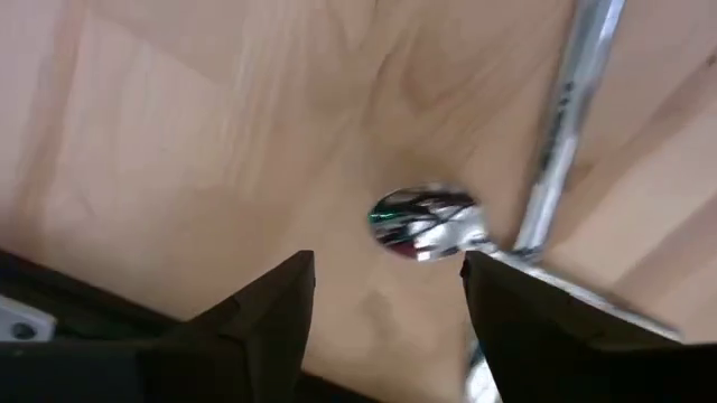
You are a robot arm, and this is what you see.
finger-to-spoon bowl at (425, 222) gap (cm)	4.3
